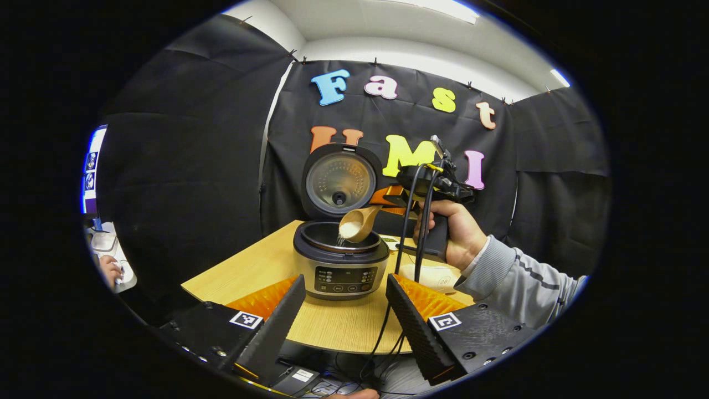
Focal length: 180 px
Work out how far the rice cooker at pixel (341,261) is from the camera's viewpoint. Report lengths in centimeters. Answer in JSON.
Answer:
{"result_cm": 30.2}
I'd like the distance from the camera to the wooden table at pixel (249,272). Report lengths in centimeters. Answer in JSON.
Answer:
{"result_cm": 34.4}
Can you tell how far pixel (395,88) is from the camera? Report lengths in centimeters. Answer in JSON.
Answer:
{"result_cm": 89.3}
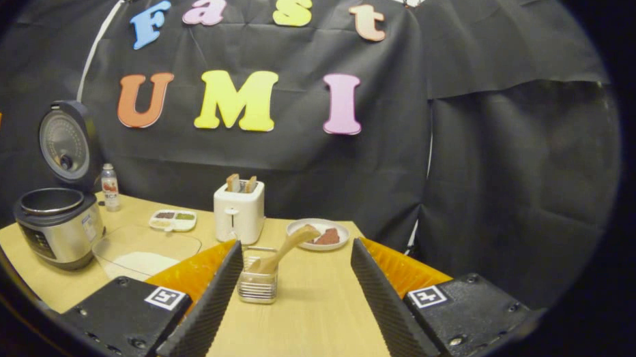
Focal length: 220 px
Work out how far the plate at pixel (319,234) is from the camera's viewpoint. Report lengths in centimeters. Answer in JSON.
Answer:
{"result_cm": 33.9}
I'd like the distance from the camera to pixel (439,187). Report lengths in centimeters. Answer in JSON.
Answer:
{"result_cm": 91.5}
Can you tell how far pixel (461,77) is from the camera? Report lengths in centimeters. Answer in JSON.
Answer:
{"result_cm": 71.9}
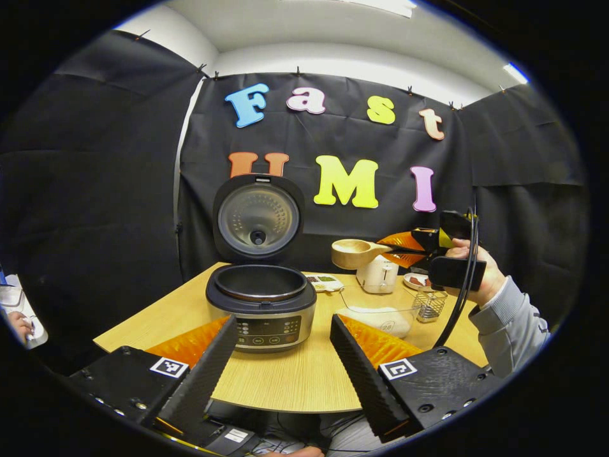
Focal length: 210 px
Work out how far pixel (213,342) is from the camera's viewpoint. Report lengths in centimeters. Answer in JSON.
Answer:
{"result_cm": 9.3}
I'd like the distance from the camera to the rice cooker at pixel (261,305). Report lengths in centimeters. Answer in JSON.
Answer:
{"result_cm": 30.4}
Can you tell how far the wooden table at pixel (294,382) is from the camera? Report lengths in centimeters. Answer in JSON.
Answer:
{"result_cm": 24.0}
